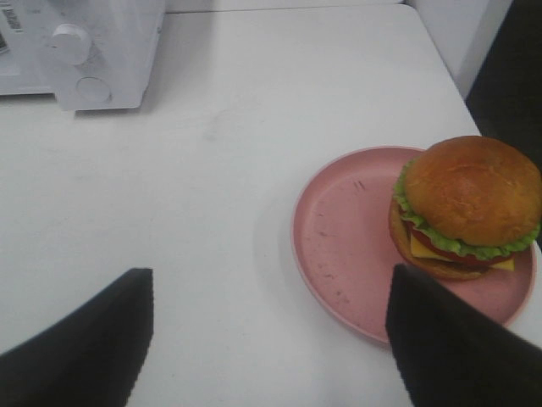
Tell me the distance between the camera and pixel (280, 204).

43.5 centimeters

Please tell me the depth of pixel (467, 178) as seen from the camera.

32.8 centimeters

Pixel (405, 345) — depth?

10.8 centimeters

does pixel (162, 320) sit further than 20 centimeters away from the lens
Yes or no?

yes

quick q: pixel (401, 194) under 60 centimeters from the cam? Yes or no?

yes

When you look at this picture and think about how far things are from the camera, which would you say is nearer, pixel (441, 114) or pixel (428, 193)?

pixel (428, 193)

